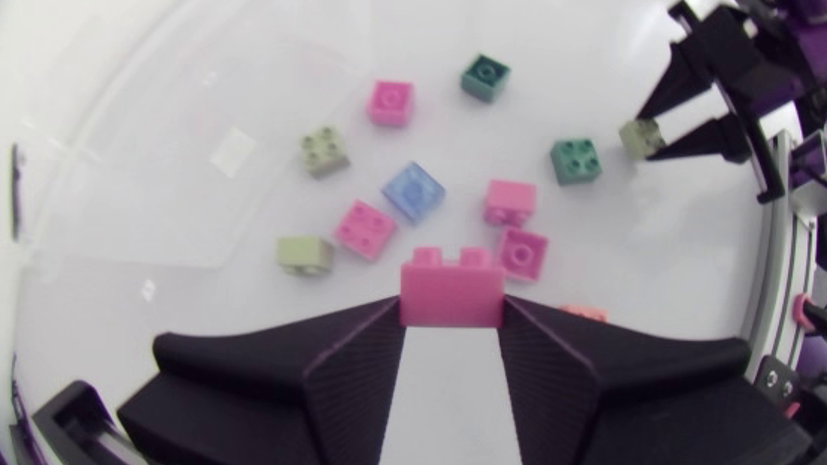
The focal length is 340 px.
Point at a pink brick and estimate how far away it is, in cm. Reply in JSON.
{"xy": [452, 286], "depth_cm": 9.8}
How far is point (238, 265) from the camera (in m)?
0.229
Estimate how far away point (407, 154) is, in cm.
26.1
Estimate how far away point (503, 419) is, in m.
0.204
